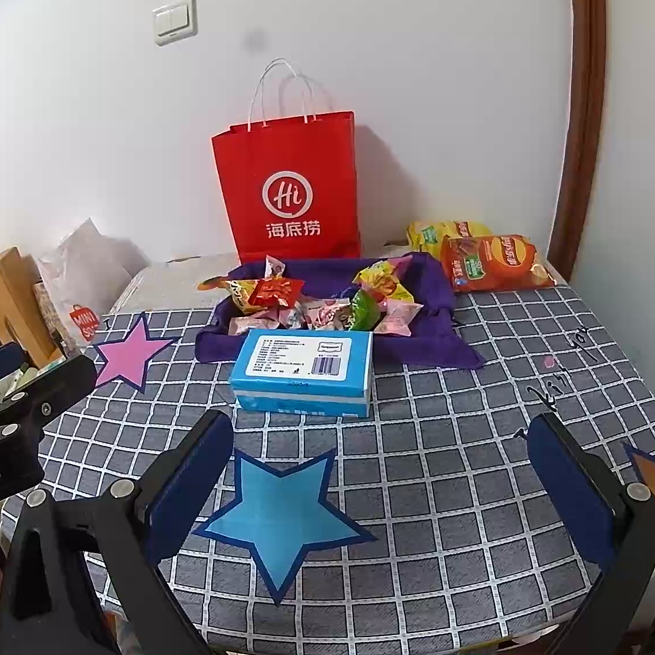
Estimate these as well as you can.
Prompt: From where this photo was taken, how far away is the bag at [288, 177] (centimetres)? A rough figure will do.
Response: 53 centimetres

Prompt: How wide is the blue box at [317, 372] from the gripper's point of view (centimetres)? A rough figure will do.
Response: 10 centimetres

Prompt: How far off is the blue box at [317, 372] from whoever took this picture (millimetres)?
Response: 372 millimetres

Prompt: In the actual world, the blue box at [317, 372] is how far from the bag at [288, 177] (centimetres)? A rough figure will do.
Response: 33 centimetres

